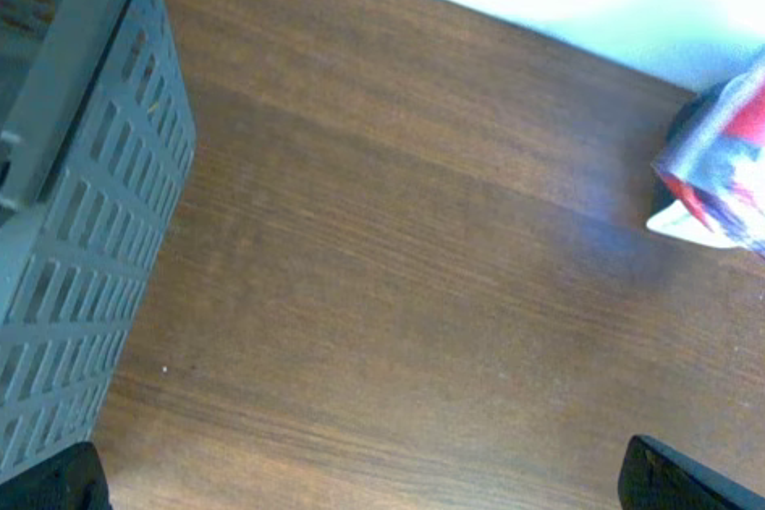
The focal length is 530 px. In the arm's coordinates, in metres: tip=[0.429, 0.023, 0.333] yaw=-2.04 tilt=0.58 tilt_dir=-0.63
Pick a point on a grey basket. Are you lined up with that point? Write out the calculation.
Grey basket: pixel (21, 136)
Spot straight below the gripper: (324, 371)
Offset right in the image ≈ -0.104 m
Offset up in the image ≈ 0.088 m
Image right, in the arm's axes = (cos(yaw), sin(yaw)) = (cos(-2.04), sin(-2.04)) = (-0.452, -0.892)
Image up, in the arm's axes = (-sin(yaw), cos(yaw)) = (0.892, -0.452)
Move = offset right × image right + offset up × image up = -0.104 × (-0.452, -0.892) + 0.088 × (0.892, -0.452) = (0.126, 0.053) m
Goal = tip + move = (0.429, 0.023) + (0.126, 0.053) = (0.555, 0.076) m
Length of the move = √(0.126² + 0.053²) = 0.137 m
Lined up (within 0.02 m)? 0.137 ≥ 0.02, so no
